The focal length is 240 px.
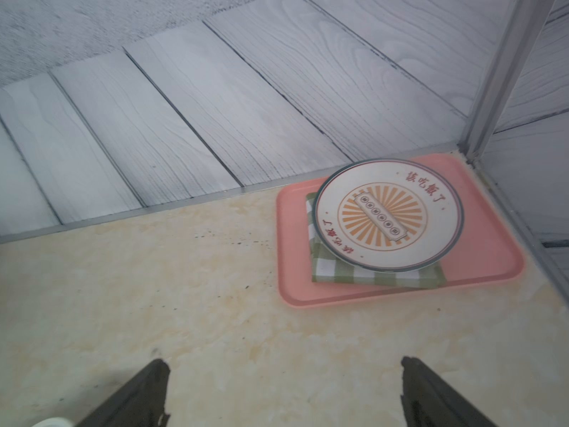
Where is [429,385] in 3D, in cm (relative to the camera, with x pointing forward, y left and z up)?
(7.1, -4.5, -5.0)

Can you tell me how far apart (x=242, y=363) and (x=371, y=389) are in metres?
0.15

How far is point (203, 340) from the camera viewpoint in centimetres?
32.1

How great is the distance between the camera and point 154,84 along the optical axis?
38.4cm

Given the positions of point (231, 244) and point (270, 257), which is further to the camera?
point (231, 244)

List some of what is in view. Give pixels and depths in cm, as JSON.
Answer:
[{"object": "pink tray", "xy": [482, 259], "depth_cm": 29.5}, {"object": "plate", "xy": [387, 214], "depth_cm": 33.2}, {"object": "checked cloth", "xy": [374, 277], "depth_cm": 28.8}]

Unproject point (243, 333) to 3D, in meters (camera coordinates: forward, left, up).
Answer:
(0.313, 0.055, -0.150)

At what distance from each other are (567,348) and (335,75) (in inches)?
15.96

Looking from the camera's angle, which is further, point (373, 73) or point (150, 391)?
point (373, 73)

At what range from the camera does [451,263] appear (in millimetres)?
301

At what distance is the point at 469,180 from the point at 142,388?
1.436 feet

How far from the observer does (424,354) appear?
0.25 meters

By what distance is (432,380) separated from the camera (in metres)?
0.07

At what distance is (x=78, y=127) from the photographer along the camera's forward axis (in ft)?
1.40

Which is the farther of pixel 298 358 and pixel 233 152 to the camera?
pixel 233 152

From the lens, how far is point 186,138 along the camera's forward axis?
44.3 centimetres

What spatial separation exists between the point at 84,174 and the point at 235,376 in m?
0.47

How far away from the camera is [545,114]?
31.6 centimetres
